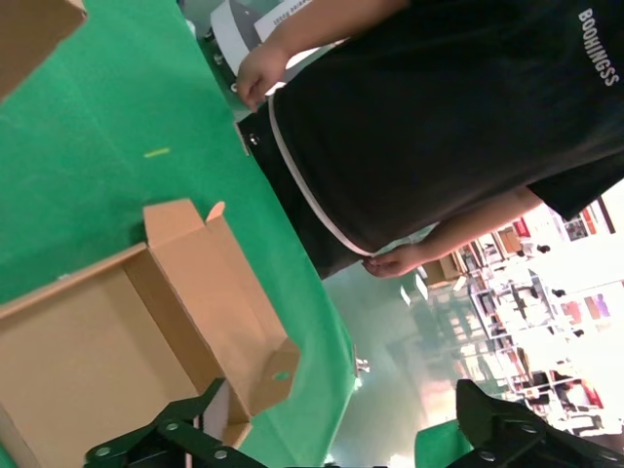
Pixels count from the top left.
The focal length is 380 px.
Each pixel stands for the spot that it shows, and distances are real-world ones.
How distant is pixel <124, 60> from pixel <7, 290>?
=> 39.2 cm
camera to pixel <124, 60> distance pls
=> 57.0 cm
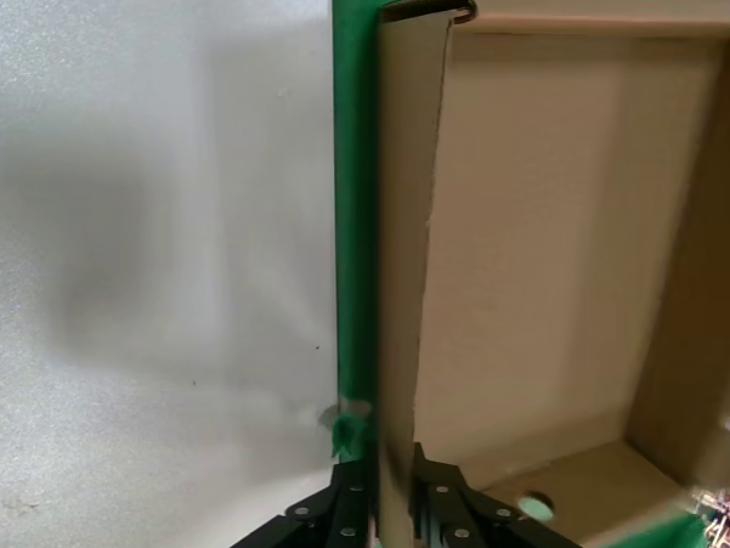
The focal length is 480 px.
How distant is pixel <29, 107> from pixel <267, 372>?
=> 10.7 cm
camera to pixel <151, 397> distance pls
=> 15.3 cm
